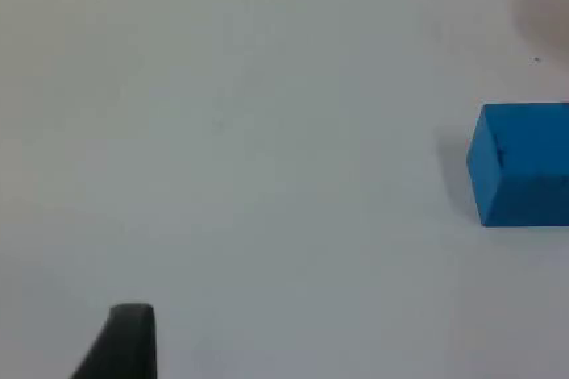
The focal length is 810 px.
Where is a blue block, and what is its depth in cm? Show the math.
Location: (528, 154)
Edges: (529, 104), (529, 225)
Span in pixels = 225 - 104 = 121 px
Actual span ≈ 6.7 cm
Distance = focal length × actual span / span in pixels = 810 × 6.7 / 121 = 44.9 cm
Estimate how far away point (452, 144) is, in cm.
50.1
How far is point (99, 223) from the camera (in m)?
0.483
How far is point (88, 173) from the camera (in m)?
0.510
